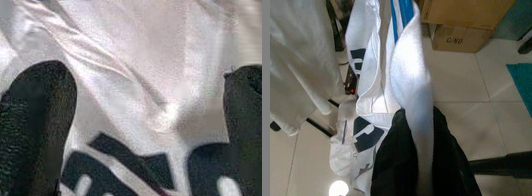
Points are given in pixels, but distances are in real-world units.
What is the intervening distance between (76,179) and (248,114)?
1.004 feet

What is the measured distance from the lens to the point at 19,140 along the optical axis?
0.226ft

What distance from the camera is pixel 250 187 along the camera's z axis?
0.09m

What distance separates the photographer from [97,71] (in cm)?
29.9

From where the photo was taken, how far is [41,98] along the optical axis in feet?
0.26

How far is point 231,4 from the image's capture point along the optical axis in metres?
0.21

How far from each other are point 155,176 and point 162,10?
142 mm

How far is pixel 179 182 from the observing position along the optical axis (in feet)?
1.06

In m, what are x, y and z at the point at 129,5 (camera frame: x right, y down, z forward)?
(-0.001, -0.061, 0.268)

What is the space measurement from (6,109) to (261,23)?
165mm

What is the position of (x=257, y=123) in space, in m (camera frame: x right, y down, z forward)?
(0.025, 0.005, 0.085)

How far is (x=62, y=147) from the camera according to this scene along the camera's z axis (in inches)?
3.76

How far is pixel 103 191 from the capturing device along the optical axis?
1.230ft

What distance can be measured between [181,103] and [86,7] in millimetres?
93

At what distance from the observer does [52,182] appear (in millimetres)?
84

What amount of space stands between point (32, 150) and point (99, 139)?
282 mm

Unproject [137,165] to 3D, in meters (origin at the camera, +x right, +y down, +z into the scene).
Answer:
(0.005, 0.054, 0.348)
